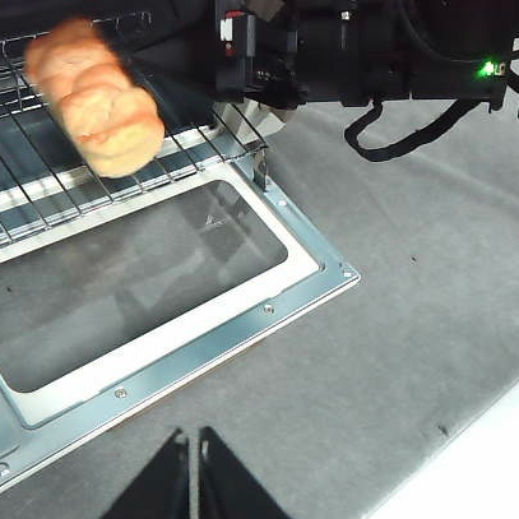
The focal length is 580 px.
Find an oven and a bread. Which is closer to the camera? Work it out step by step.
Oven: at (59, 293), depth ≈ 41.0 cm
Bread: at (110, 117), depth ≈ 35.8 cm
Compare the depths: 35.8 < 41.0
Answer: bread
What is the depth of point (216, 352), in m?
0.366
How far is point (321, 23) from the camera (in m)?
0.313
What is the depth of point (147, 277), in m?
0.436
